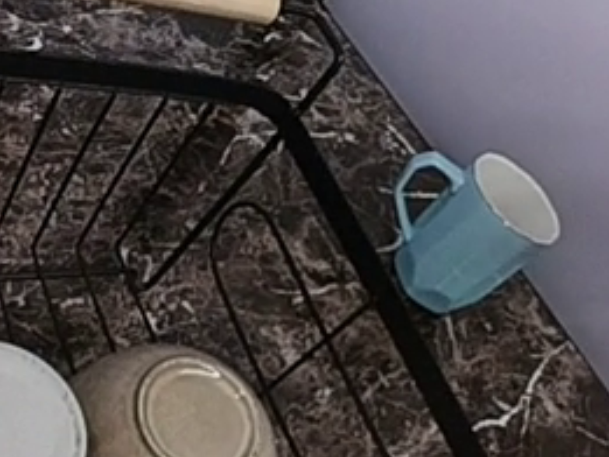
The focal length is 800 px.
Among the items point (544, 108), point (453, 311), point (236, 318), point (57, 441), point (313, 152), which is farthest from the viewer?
point (544, 108)

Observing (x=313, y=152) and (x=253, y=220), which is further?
(x=253, y=220)

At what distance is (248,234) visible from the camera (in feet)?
1.79

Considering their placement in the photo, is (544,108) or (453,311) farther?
(544,108)

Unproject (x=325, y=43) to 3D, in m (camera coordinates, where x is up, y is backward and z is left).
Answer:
(0.183, -0.778, -0.019)

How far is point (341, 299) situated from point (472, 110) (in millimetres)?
347

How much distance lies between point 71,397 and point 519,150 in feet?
2.01

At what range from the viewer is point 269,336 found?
501 mm

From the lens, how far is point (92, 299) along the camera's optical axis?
44.1 centimetres

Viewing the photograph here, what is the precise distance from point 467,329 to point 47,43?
386mm

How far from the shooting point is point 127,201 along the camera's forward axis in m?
0.50

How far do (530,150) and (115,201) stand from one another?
1.488 feet

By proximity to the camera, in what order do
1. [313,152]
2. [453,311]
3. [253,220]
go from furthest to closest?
1. [453,311]
2. [253,220]
3. [313,152]

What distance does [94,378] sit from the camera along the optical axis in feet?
1.08

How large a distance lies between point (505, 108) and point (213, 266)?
0.41 m

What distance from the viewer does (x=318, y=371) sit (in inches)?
19.95

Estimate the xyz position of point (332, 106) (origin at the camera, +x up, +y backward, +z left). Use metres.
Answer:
(0.109, -0.711, -0.025)

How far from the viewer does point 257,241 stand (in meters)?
0.55

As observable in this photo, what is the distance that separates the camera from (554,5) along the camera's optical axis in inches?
29.07

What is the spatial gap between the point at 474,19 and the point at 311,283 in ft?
1.29

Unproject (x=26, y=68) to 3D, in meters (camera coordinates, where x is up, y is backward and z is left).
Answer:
(0.062, -0.302, 0.111)

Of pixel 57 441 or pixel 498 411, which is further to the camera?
pixel 498 411

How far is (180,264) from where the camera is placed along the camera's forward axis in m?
0.49
